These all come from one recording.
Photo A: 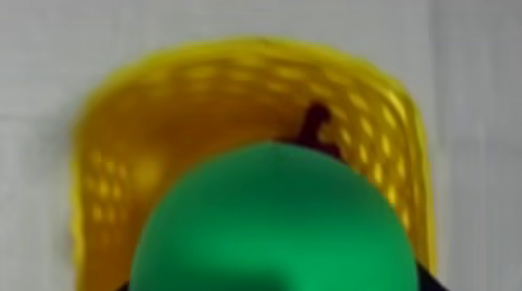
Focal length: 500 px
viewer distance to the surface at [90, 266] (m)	0.21
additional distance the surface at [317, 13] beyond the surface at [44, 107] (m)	0.05
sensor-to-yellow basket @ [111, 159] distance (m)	0.25
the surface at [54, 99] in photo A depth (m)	0.32
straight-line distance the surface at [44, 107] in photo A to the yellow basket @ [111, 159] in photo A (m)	0.10
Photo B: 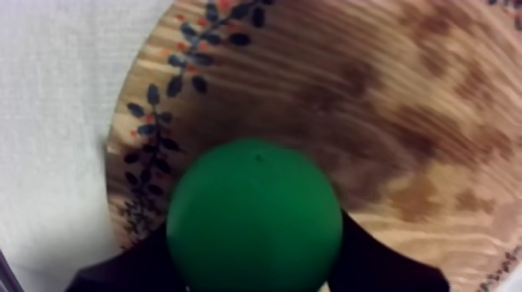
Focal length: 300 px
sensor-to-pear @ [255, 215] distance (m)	0.09
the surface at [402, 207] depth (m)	0.15
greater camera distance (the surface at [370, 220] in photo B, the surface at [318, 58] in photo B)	surface at [370, 220] in photo B
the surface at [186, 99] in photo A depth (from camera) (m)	0.28
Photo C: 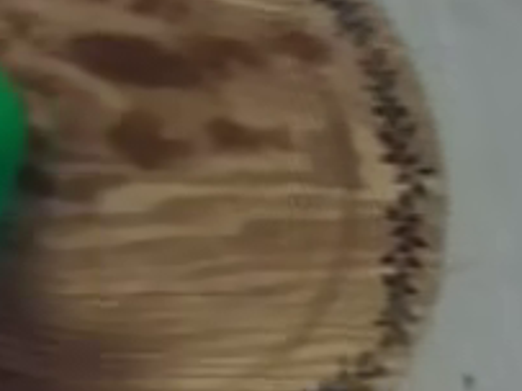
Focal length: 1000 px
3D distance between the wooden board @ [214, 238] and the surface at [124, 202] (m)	0.04
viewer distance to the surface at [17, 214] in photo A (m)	0.30
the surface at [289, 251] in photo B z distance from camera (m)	0.09
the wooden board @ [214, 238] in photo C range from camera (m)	0.45
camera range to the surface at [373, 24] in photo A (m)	0.37
